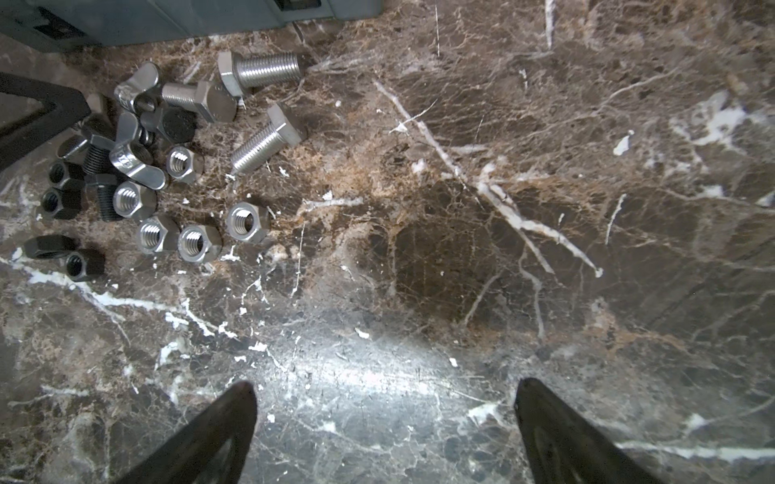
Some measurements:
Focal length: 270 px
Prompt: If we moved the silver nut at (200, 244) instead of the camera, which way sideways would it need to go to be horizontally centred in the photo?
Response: right

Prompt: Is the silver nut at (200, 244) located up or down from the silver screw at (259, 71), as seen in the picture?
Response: down

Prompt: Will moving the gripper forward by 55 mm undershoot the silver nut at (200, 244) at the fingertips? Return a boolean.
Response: true

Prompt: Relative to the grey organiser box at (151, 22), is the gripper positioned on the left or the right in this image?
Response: right

